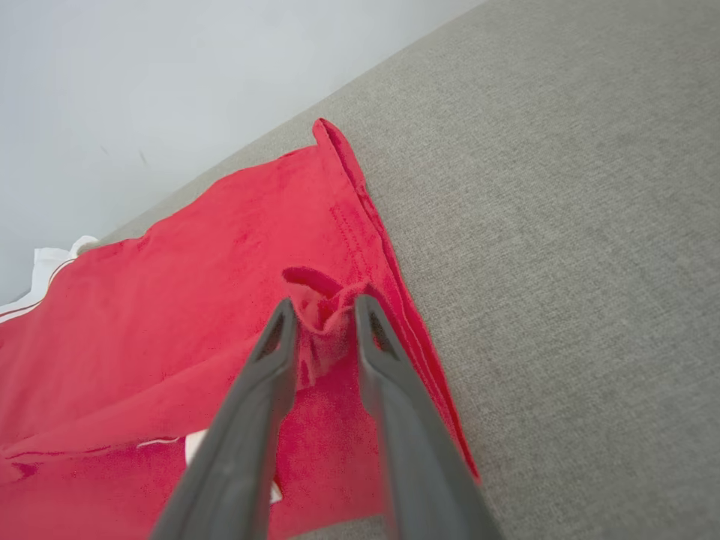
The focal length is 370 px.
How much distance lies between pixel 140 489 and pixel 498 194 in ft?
0.687

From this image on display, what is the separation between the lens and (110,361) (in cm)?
19.9

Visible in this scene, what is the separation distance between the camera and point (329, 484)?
0.427 ft

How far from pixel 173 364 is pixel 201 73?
0.413 metres

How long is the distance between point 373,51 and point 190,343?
45.5cm

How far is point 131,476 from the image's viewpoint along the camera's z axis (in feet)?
0.512

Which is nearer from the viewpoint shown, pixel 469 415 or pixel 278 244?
pixel 469 415

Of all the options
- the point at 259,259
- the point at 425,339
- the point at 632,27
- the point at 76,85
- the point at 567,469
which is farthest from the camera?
the point at 76,85

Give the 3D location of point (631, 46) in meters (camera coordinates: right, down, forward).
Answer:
(0.158, -0.130, 0.216)

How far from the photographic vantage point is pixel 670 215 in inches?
5.80

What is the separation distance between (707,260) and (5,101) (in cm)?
65.0

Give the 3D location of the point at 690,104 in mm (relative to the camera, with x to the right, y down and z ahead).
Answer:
(156, -78, 175)

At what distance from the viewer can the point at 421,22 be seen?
473 mm

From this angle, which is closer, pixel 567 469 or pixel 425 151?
pixel 567 469

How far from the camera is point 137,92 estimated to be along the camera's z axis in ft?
1.449

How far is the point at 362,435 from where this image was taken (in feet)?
0.433

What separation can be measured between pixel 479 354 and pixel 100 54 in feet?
1.704

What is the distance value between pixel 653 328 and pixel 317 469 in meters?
0.127

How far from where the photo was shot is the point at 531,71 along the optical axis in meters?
0.232

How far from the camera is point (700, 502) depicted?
0.101m

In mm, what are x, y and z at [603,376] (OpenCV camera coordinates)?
(80, 35, 125)

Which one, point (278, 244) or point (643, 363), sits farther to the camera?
point (278, 244)

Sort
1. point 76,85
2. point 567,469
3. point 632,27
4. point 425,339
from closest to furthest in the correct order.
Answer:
1. point 567,469
2. point 425,339
3. point 632,27
4. point 76,85
